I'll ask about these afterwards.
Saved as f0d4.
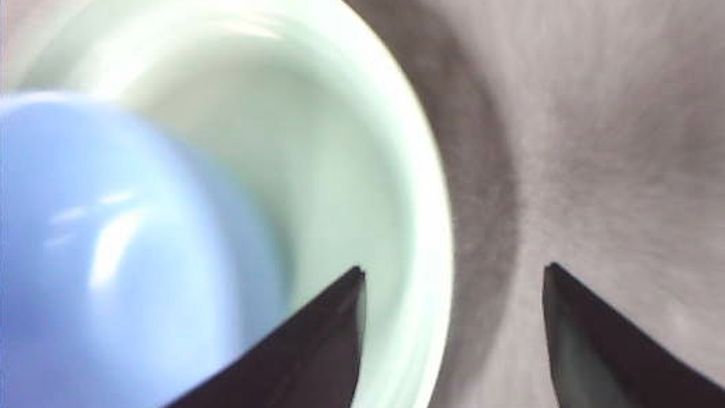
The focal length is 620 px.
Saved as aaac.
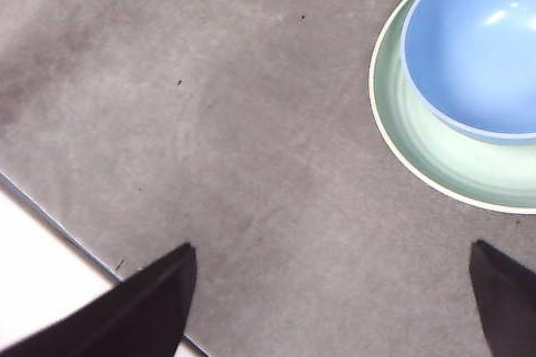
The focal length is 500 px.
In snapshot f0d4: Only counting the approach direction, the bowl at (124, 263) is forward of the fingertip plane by 8.6 centimeters.
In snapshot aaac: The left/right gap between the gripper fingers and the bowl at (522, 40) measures 13.5 centimeters right.
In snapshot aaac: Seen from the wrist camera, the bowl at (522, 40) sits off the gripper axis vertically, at 0.8 centimeters up.
